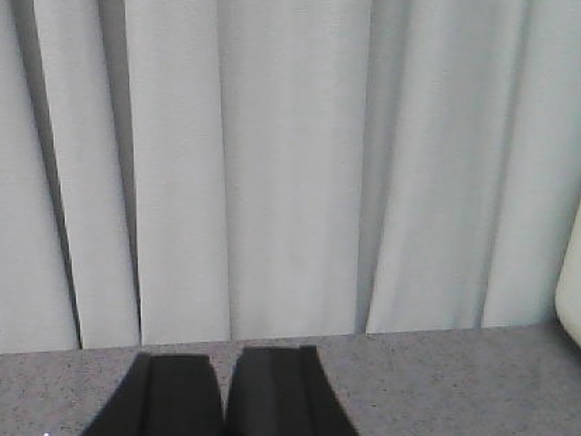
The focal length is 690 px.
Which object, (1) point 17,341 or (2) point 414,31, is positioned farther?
(1) point 17,341

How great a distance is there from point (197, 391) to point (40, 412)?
1.845ft

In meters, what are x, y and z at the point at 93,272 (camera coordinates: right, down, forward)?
(-0.189, 0.052, 0.654)

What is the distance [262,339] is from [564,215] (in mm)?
322

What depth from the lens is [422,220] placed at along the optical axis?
2.285ft

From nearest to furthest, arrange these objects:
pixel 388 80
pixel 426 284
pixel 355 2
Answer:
pixel 355 2 < pixel 388 80 < pixel 426 284

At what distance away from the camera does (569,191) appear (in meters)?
0.70

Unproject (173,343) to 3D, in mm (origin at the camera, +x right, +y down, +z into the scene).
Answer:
(-119, 129, 703)

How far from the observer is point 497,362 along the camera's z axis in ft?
2.31

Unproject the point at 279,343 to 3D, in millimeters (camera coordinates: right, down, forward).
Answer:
(-12, 129, 713)

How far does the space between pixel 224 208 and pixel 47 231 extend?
168mm

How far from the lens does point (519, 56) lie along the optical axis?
67.6 cm

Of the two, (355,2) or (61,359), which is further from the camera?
(61,359)

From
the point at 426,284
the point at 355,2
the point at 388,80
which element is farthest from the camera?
the point at 426,284

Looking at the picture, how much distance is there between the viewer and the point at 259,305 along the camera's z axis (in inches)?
28.44

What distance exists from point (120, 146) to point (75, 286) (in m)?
0.14

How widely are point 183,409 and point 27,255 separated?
23.16 inches

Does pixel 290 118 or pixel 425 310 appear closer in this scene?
pixel 290 118

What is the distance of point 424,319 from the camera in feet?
2.45

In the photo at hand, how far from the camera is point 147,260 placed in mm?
659

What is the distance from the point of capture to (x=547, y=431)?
2.016 ft

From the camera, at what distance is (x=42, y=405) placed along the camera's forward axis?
1.996 feet

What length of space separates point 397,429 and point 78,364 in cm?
30.6
